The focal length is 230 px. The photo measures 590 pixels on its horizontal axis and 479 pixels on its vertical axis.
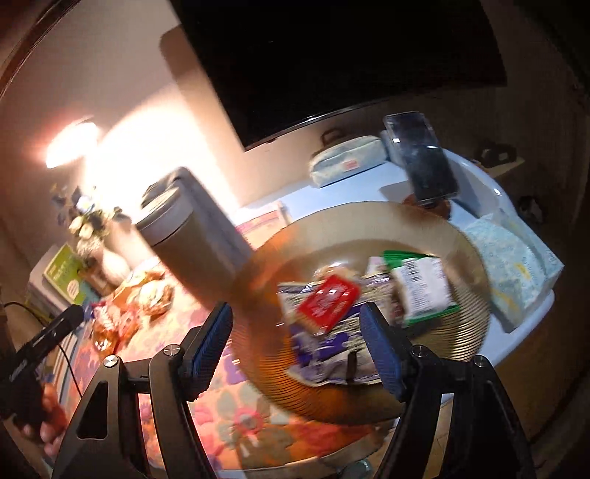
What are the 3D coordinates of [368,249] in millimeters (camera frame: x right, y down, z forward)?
(105, 5, 306)

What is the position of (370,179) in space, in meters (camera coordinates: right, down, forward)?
(0.171, -0.147, 0.469)

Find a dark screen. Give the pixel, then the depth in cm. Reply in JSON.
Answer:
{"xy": [350, 55], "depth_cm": 33.7}

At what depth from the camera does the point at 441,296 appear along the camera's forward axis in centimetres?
16.5

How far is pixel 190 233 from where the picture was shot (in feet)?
0.712

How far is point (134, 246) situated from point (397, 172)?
80.2 centimetres

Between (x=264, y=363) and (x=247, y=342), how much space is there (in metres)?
0.027

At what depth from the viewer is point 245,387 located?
222 mm

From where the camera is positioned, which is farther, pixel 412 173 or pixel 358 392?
pixel 412 173

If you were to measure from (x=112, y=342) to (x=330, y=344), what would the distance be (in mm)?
486

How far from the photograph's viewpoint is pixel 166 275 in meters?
0.489

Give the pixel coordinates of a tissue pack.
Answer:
(513, 265)

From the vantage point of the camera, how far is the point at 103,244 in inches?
21.17

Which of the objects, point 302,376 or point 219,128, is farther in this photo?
point 219,128

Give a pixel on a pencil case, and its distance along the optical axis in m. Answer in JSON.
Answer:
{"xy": [347, 164], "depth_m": 0.491}

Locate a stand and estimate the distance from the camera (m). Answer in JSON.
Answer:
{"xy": [424, 166], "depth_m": 0.277}

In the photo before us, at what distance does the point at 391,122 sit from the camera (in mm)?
299

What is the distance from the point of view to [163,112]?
1.409 ft

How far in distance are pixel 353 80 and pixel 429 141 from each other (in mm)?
225

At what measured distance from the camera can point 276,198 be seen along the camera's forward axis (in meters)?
0.570

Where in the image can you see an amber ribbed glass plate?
(369,228)

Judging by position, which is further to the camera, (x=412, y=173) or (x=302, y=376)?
(x=412, y=173)
